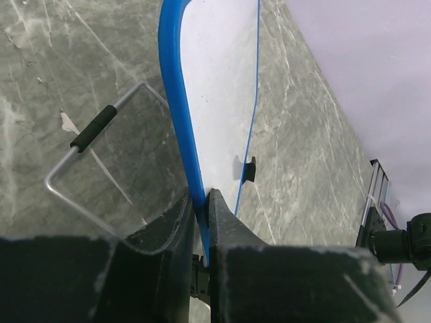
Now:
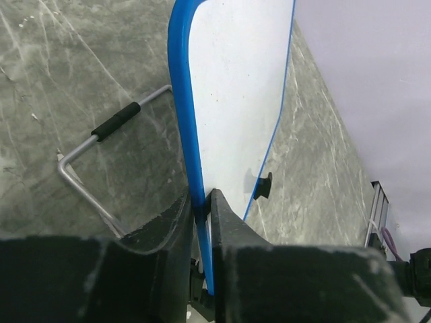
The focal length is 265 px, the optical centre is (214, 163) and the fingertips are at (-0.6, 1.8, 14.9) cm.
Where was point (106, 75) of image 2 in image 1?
[102, 48]
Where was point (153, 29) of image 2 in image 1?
[145, 9]
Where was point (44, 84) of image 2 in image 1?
[46, 53]
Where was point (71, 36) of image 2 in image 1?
[69, 12]
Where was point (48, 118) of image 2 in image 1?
[52, 82]
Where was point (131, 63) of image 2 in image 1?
[125, 38]
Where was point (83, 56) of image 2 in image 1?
[80, 31]
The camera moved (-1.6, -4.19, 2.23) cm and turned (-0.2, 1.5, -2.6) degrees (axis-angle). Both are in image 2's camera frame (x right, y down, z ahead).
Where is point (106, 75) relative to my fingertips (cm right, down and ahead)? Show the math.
In image 1: (102, 48)
Lens distortion: small
With the camera's turn undone = (102, 48) rotated by (0.2, -1.5, 2.6) degrees = (99, 40)
Parallax in y = 40 - 75 = -35 px
Pixels from centre = 40 - 163 = -123 px
Depth = (focal length * move down - pixels from centre * move ahead) / parallax = (265 * (-4.19) - (-123) * 2.23) / (-35) = (-1110.35 - (-274.29)) / (-35) = -836.06 / (-35) = 23.9 cm
Right of the camera: about -9.9 cm
Down from the camera: about -8.0 cm
Offset = (right, down, depth) - fingertips = (-9.9, -8.0, 23.9) - (-0.6, 1.8, 14.9) = (-9.3, -9.8, 9.0) cm
Between the fingers? no
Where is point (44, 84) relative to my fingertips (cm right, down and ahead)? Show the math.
In image 1: (46, 53)
Lens distortion: small
With the camera's turn undone = (46, 53) rotated by (0.2, -1.5, 2.6) degrees = (41, 42)
Parallax in y = 42 - 84 = -42 px
Pixels from centre = 42 - 163 = -121 px
Depth = (focal length * move down - pixels from centre * move ahead) / parallax = (265 * (-4.19) - (-121) * 2.23) / (-42) = (-1110.35 - (-269.83)) / (-42) = -840.52 / (-42) = 20.0 cm
Right of the camera: about -13.1 cm
Down from the camera: about -6.0 cm
Offset = (right, down, depth) - fingertips = (-13.1, -6.0, 20.0) - (-0.6, 1.8, 14.9) = (-12.5, -7.8, 5.1) cm
Between the fingers? no
